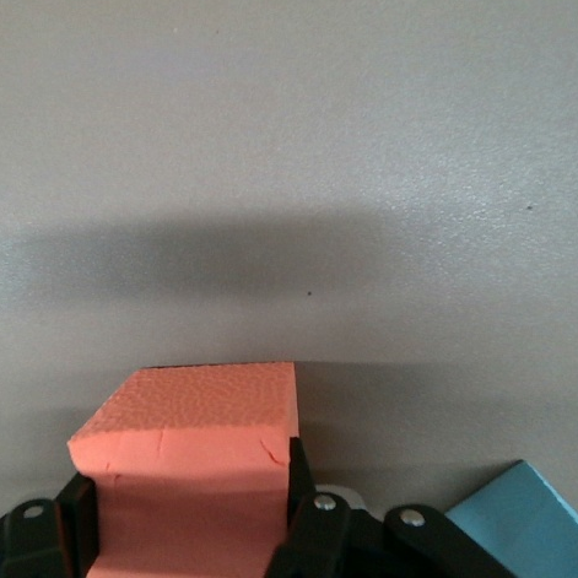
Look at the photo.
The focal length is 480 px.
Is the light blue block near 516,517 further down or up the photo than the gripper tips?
Down

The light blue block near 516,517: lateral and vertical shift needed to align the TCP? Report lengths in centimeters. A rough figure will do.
9 right, 1 down

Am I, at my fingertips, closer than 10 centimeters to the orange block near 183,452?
Yes

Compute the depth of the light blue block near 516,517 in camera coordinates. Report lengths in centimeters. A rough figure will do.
14

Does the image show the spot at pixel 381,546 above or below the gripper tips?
Below

